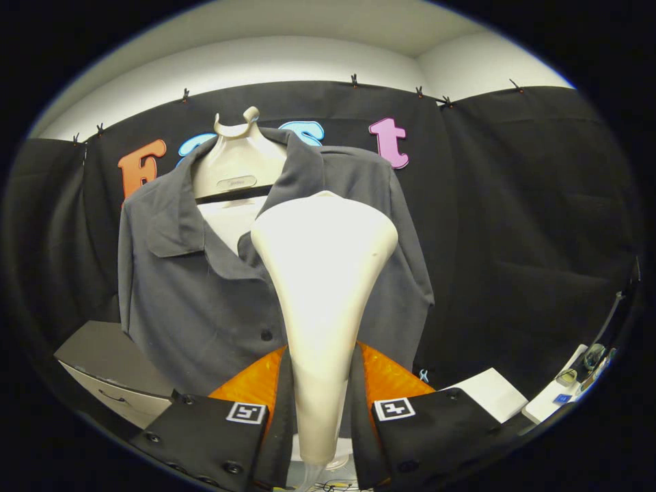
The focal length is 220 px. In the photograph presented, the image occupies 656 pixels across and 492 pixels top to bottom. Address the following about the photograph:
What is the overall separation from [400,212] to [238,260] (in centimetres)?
21.9

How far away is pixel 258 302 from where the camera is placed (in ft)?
0.872

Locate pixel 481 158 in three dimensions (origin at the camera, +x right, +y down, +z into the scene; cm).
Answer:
(80.1, -52.9, 87.9)

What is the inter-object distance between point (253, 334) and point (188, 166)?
0.909 feet

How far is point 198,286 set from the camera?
253mm

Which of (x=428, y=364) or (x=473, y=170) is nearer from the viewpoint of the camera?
(x=473, y=170)

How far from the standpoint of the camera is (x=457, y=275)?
1.075 meters

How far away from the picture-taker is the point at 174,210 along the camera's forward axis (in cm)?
23.3

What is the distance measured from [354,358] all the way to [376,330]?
0.629ft

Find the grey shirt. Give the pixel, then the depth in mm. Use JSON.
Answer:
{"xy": [185, 287], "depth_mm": 251}

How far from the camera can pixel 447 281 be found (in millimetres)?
1127

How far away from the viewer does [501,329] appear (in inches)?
30.98

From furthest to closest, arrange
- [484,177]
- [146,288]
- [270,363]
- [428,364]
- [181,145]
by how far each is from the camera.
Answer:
[428,364] > [484,177] > [181,145] > [146,288] > [270,363]

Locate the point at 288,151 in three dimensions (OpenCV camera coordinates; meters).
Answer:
(-0.048, -0.136, 0.255)

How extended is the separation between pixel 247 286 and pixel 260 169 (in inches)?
6.74

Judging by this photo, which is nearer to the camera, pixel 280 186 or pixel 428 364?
pixel 280 186

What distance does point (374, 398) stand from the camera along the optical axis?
2.83 inches

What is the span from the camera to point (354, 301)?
0.126m
